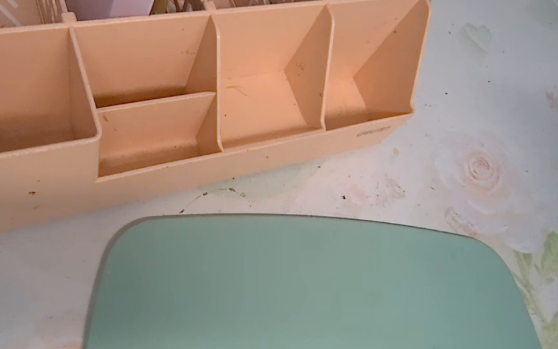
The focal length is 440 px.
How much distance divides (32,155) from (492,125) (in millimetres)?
414

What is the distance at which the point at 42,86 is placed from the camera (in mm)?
236

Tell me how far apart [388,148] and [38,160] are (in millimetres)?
287

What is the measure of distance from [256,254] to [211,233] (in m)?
0.035

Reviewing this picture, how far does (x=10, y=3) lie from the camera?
30.1cm

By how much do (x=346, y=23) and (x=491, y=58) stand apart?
248mm

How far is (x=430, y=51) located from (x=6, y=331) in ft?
1.412

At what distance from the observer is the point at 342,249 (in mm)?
338

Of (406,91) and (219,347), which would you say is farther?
(406,91)

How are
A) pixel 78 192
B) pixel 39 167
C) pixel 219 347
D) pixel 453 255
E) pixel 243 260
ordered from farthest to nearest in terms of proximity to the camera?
pixel 453 255, pixel 243 260, pixel 219 347, pixel 78 192, pixel 39 167

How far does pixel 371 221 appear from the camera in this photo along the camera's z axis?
359 millimetres

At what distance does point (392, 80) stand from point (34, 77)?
10.25 inches

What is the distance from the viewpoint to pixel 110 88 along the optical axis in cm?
26.4

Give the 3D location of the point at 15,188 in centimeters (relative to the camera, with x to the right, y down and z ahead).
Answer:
(-13.4, 0.7, 20.3)

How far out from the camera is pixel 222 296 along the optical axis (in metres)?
0.288

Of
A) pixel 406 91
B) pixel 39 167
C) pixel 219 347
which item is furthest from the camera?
pixel 406 91

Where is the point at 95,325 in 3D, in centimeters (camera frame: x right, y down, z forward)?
(-11.3, 8.7, 24.8)

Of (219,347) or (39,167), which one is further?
(219,347)

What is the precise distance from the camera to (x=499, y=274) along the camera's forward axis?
39.0 centimetres

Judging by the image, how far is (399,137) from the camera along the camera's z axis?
15.88 inches

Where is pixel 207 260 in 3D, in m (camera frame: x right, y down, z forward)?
(-0.050, 0.056, 0.292)

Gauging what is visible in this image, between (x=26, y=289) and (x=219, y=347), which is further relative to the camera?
(x=219, y=347)

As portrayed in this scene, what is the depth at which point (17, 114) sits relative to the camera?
9.70 inches
